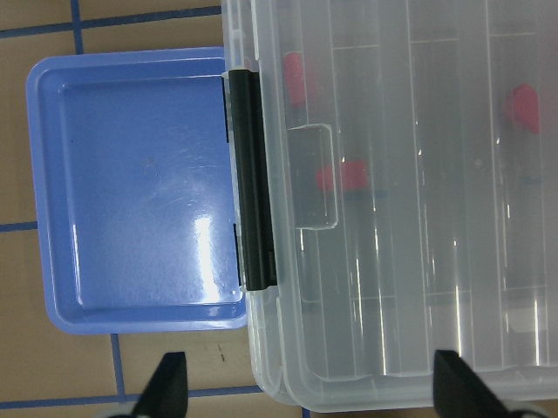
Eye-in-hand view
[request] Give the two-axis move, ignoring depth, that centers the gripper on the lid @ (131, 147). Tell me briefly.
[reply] That's 7.9 inches left and 3.9 inches up.
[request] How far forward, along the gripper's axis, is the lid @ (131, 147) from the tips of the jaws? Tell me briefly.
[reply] 14.0 inches in the pointing direction.
